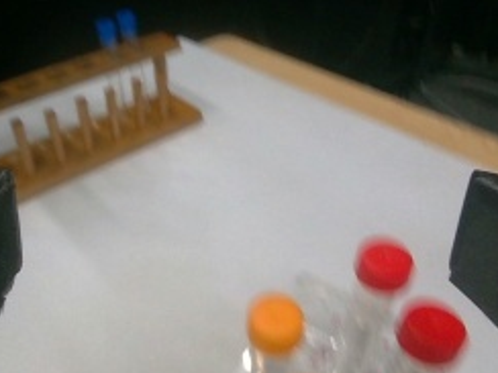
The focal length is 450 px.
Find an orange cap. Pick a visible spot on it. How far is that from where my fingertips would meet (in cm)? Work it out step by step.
Where the fingertips would meet: at (224, 186), depth ≈ 11.2 cm
Orange cap: at (274, 318), depth ≈ 16.1 cm
Ahead = object depth - fingertip depth = 16.1 - 11.2 = 4.9 cm
Right of the fingertips ≈ 2.2 cm
Down from the fingertips ≈ 5.1 cm
Straight-line distance = √(ahead² + right² + down²) = √(4.9² + 2.2² + 5.1²) = 7.4 cm
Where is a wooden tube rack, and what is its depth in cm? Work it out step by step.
Position in the image: (50, 160)
Edge pixels: (55, 65), (90, 167)
Size in pixels = √((90 - 55)² + (167 - 65)²) = 108 px
Physical size ≈ 10.2 cm
Depth = focal length · physical size / size in pixels = 450 · 10.2 / 108 = 42.5 cm
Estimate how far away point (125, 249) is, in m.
0.352
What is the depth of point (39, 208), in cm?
39.3
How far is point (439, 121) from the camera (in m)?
0.521
